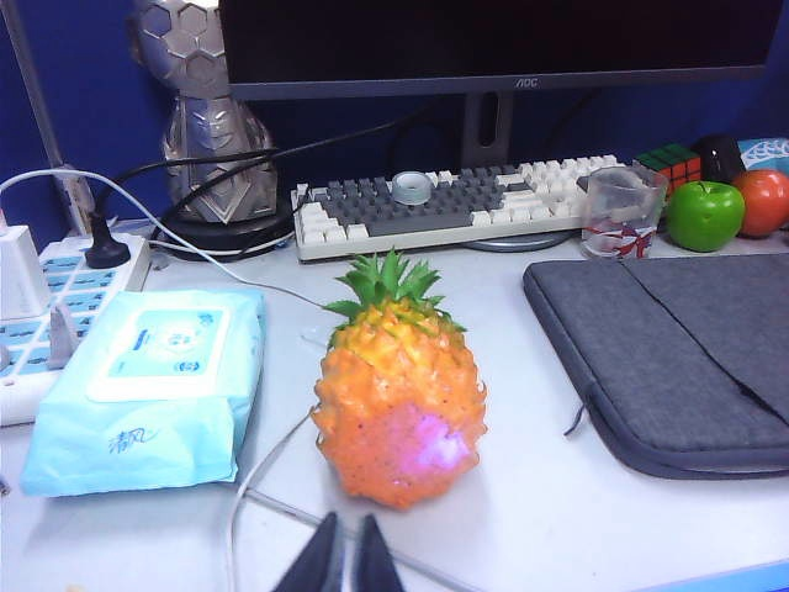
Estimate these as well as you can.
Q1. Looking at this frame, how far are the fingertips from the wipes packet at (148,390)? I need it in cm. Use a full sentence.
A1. The wipes packet at (148,390) sits 29.1cm from the gripper's fingertips.

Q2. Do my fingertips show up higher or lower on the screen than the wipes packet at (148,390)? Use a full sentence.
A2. The fingertips are lower in the photo.

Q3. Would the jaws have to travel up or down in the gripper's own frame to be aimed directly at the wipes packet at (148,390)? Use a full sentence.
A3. In the gripper's own frame, pointing straight at the wipes packet at (148,390) requires the gripper to move down.

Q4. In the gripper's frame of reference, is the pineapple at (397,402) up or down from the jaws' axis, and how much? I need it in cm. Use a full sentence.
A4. The TCP, moving up or down in the end effector's frame to center on the pineapple at (397,402), needs to go 10.7cm down.

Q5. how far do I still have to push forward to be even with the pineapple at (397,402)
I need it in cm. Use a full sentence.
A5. The approach depth from the fingertips to the pineapple at (397,402) is about 16.0cm.

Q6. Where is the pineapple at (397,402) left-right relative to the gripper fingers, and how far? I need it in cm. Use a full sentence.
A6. The off-center distance of the pineapple at (397,402) from the gripper centerline is 0.4cm to the right.

